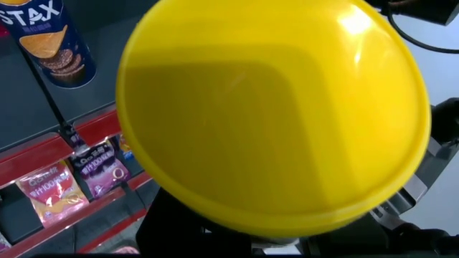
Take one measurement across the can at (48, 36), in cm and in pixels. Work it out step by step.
True size ≈ 6.1 cm
Edges: (28, 52), (71, 21)
Size in the image = sqrt((71 - 28)^2 + (52 - 21)^2) = 53 px
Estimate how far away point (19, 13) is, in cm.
21.9
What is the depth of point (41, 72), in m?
0.334
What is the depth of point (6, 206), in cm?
59.7
